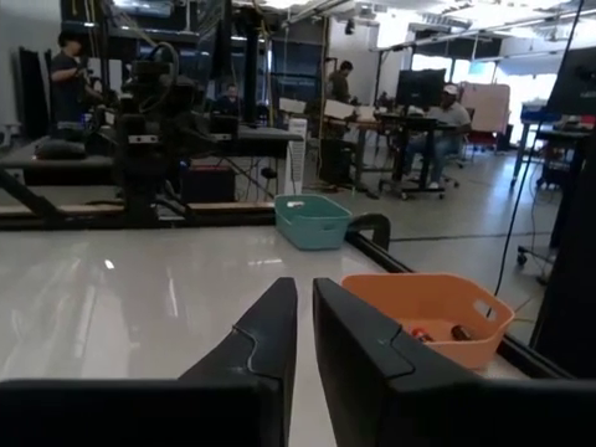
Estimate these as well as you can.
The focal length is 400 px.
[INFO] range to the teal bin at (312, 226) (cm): 66
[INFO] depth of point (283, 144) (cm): 113
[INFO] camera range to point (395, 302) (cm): 46
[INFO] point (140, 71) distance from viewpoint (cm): 58
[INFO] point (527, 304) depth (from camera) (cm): 233
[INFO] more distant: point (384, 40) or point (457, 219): point (384, 40)
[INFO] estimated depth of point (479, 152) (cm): 535
